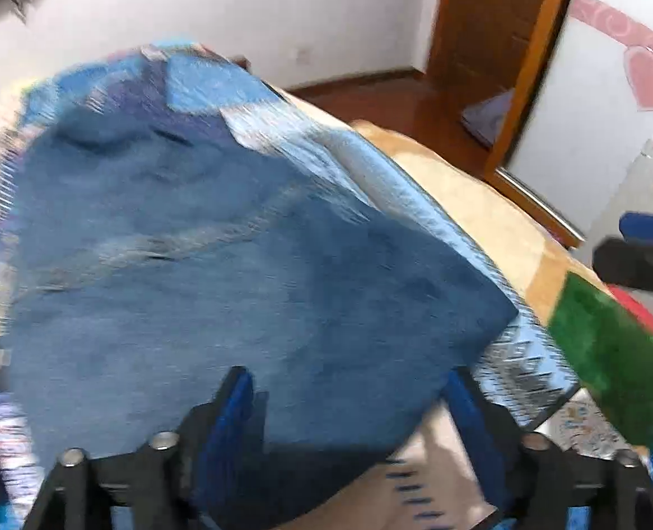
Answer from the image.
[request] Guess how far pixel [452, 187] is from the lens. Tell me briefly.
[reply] Maybe 341 mm.
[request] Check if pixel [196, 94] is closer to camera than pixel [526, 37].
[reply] yes
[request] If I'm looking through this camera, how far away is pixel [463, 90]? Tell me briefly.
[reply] Looks like 1703 mm.
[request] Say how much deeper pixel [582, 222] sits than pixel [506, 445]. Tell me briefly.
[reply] Around 896 mm, I think.
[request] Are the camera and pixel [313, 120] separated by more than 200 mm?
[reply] yes
